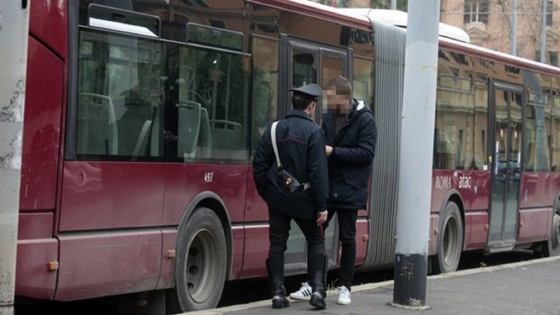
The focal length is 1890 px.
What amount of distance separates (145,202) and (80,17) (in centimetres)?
183

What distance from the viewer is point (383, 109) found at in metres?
21.8

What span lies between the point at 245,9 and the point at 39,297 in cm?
506

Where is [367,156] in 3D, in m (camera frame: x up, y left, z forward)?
(0.01, -0.72, 15.49)

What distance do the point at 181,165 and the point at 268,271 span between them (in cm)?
123

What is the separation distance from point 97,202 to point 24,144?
4.48 feet

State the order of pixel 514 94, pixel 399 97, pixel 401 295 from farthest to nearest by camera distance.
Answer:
pixel 514 94
pixel 399 97
pixel 401 295

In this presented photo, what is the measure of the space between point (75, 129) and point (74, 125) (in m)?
0.04

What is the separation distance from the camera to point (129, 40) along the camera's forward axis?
47.7 feet

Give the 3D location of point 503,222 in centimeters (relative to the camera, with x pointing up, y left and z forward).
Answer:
(-96, -332, 2806)

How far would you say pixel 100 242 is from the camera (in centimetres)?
1390

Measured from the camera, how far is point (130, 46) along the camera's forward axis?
1457 cm

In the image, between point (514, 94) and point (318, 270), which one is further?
point (514, 94)

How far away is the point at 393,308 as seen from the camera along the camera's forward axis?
51.3 feet

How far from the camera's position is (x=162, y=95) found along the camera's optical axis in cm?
1526

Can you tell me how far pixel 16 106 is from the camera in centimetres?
948

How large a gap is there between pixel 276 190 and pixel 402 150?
5.03 feet

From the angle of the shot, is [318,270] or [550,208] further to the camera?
[550,208]

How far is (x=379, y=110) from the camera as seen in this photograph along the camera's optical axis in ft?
71.1

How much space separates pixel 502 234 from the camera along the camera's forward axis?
28.1 meters

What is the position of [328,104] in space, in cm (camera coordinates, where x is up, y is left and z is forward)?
(44, -41, 1578)

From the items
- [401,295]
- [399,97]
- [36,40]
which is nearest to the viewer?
[36,40]
